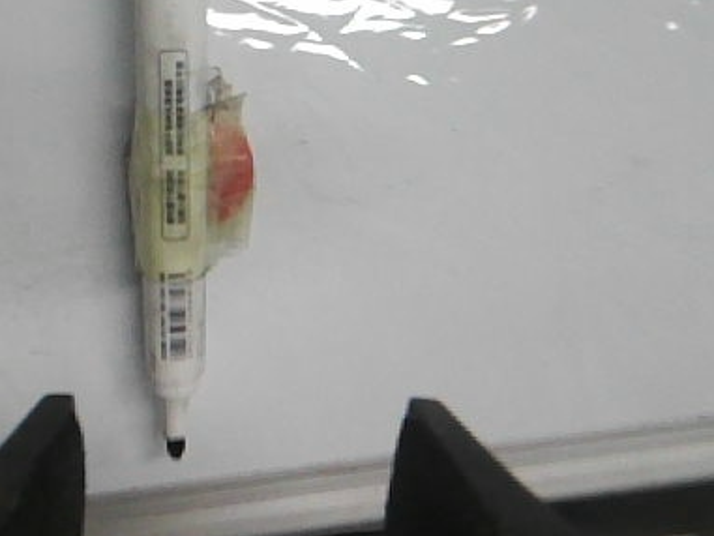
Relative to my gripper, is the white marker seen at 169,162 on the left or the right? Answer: The white marker seen at 169,162 is positioned to the gripper's left.
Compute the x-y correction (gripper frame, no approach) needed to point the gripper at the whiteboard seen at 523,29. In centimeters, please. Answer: The sideways and vertical offset from the gripper's axis to the whiteboard seen at 523,29 is 7.3 cm to the right and 3.1 cm up.
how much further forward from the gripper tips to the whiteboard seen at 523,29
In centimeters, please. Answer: Projected onto the approach axis, the distance from the fingertips to the whiteboard seen at 523,29 comes to 13.2 cm.
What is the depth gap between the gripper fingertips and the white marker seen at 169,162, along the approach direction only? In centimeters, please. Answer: To be level with the white marker seen at 169,162, the gripper must still advance 9.6 cm.
